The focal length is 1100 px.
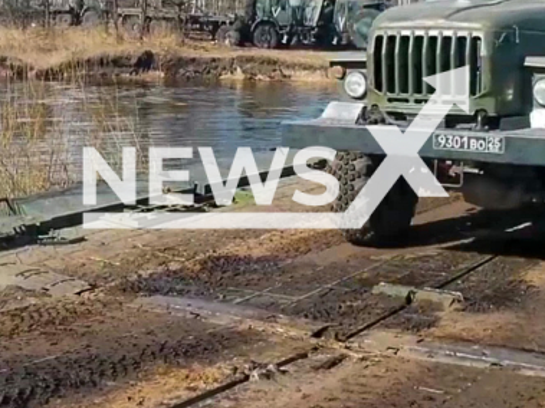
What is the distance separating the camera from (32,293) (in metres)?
6.85

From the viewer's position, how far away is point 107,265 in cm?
765

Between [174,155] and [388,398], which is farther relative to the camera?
[174,155]

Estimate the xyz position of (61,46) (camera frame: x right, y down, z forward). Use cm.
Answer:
(-641, -477, 3332)

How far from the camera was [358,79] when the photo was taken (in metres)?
8.07

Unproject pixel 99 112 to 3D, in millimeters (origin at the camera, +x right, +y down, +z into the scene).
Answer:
(-2205, -1167, 14077)

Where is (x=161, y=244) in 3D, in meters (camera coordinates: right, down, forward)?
(-0.84, 0.31, 8.42)

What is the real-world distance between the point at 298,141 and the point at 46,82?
6.29 meters

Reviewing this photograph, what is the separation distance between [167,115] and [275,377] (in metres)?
17.6

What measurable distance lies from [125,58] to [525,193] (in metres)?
30.2

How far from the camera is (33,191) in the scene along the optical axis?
10635 mm

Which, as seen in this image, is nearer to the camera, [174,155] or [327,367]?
[327,367]

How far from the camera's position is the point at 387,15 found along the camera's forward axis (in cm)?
794

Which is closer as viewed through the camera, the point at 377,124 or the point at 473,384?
the point at 473,384

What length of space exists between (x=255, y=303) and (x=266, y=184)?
455cm

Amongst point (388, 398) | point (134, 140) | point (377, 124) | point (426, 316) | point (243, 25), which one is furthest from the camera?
point (243, 25)

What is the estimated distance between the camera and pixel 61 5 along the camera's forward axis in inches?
1987

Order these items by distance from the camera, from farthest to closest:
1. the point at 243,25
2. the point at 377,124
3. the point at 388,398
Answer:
1. the point at 243,25
2. the point at 377,124
3. the point at 388,398

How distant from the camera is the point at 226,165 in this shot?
1246cm

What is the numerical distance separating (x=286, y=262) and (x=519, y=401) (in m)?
3.05

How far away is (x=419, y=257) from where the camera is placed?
26.8ft

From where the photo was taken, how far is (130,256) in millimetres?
7946

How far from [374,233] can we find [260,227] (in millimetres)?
1141
